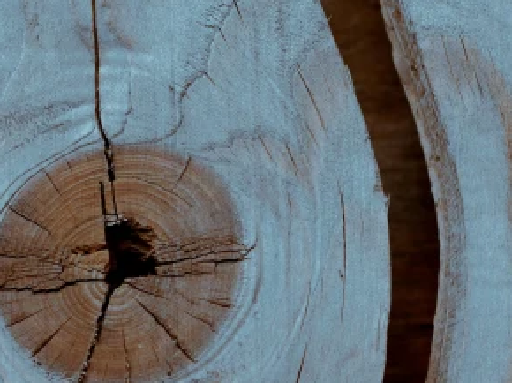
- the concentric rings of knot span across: 3.1 cm
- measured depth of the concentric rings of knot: 13.8 cm
